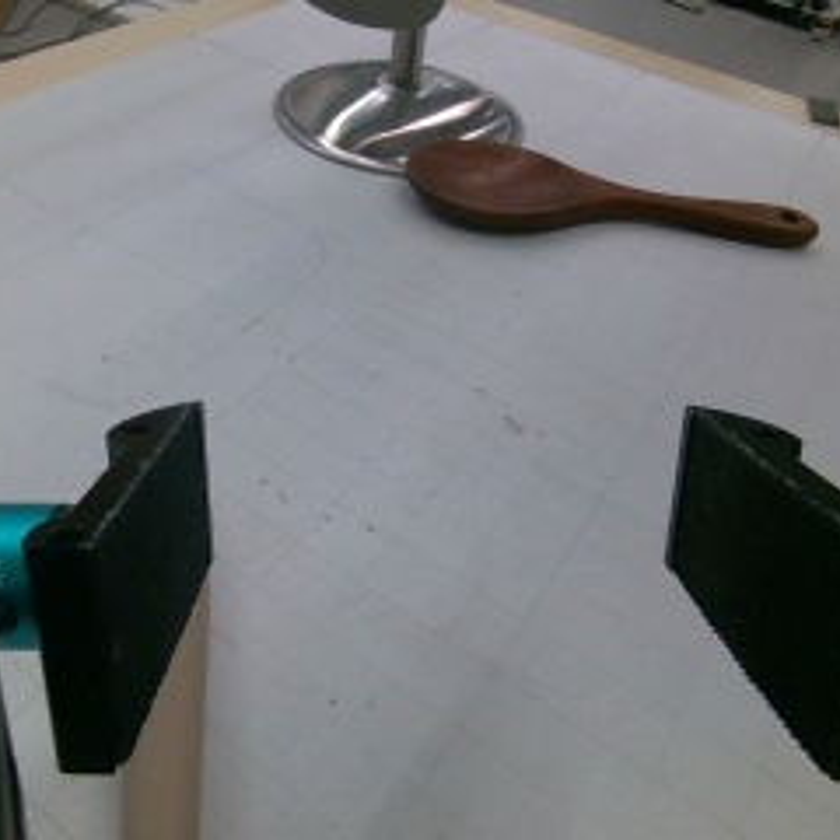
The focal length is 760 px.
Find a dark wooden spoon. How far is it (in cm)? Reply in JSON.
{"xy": [498, 187], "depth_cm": 38.3}
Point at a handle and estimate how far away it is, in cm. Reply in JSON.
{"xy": [771, 225], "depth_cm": 38.5}
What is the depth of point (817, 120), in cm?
54.6
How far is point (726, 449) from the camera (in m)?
0.094
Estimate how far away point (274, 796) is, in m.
0.188
